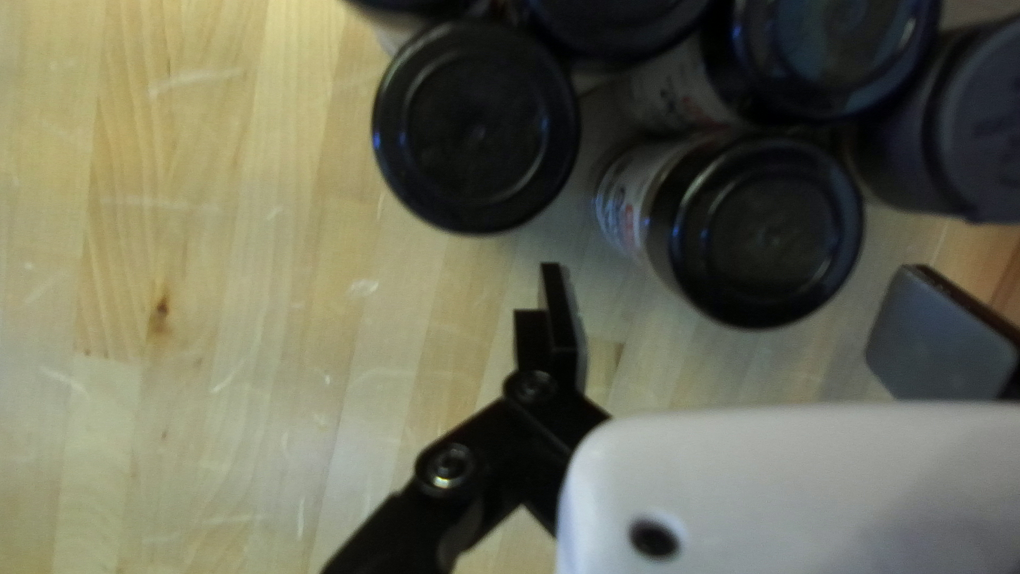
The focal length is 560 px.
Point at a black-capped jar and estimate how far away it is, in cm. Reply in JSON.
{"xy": [933, 156], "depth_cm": 11.9}
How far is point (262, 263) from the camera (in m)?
0.230
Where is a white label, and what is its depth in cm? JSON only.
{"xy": [667, 94], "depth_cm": 15.6}
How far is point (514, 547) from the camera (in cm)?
26.4
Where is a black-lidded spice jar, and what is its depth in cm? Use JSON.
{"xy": [476, 124], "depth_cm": 11.5}
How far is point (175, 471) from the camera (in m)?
0.248
